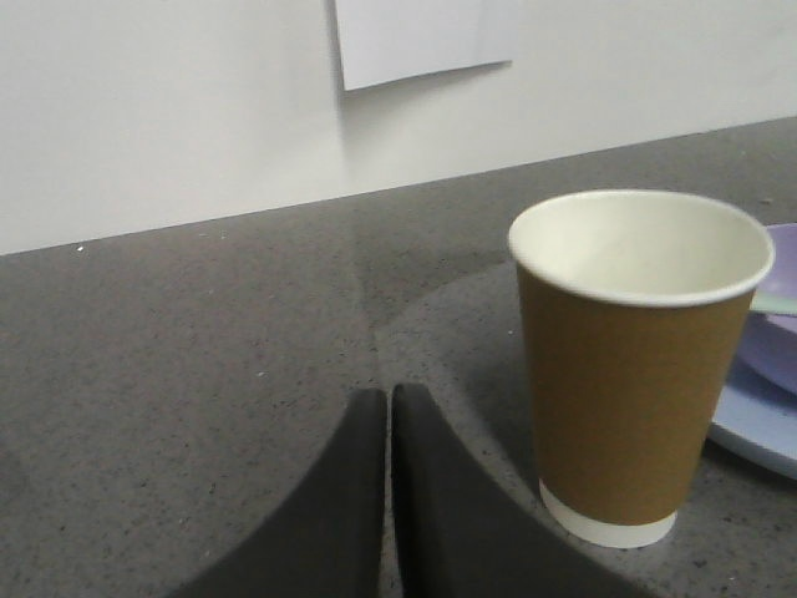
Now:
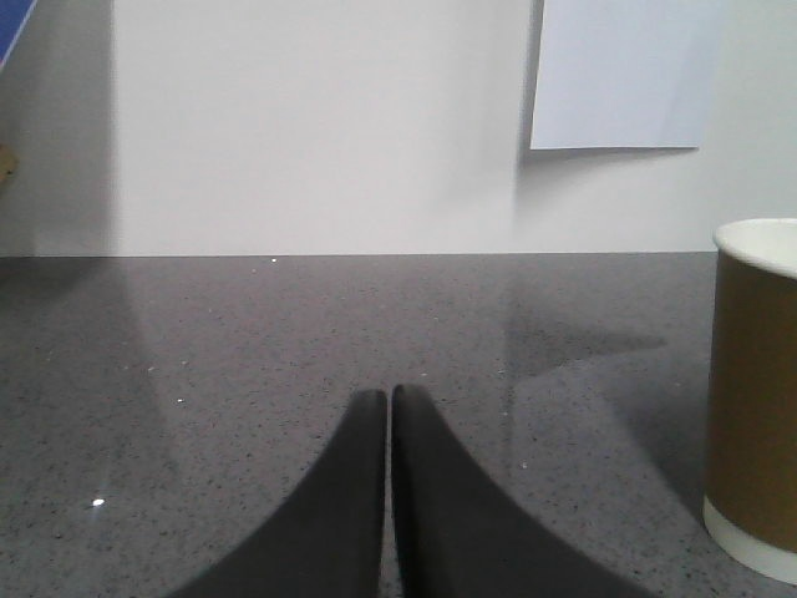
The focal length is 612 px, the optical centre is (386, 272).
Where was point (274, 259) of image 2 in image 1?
[81, 247]
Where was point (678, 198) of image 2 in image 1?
[499, 116]
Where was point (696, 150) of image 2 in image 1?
[510, 63]
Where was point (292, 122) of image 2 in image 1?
[64, 86]
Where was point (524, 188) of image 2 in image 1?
[349, 129]
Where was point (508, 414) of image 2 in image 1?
hidden
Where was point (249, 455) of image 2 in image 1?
[62, 533]
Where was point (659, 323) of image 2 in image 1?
[491, 260]
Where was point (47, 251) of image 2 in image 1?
out of view
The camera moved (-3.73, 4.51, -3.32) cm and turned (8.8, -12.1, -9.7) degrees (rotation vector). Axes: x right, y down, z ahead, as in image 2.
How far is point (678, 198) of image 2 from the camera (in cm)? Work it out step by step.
In image 1: (499, 116)
Lens distortion: small
With the camera's turn undone = (499, 116) rotated by (-8.8, 12.1, 9.7) degrees = (654, 239)
Disparity in y = 239 - 198 = 41 px
Pixels from centre = 239 - 272 = -33 px
Depth = (focal length * move down - pixels from centre * move ahead) / disparity = (612 * 4.51 - (-33) * (-3.32)) / 41 = (2760.12 - 109.56) / 41 = 2650.56 / 41 = 64.6 cm
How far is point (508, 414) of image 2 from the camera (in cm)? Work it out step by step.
In image 1: hidden, so can't triangulate
Depth ~ 36.0 cm
